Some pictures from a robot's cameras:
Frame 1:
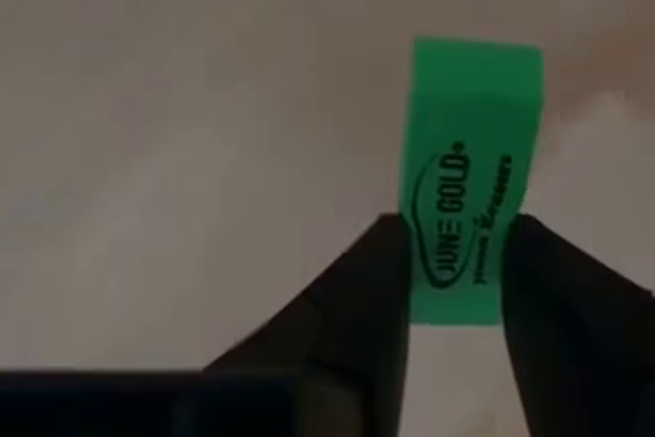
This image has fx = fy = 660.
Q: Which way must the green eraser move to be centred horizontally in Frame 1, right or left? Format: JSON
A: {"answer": "left"}
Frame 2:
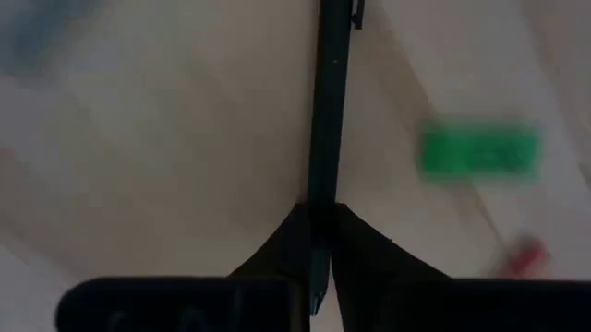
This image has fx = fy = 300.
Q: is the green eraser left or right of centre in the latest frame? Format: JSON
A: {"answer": "right"}
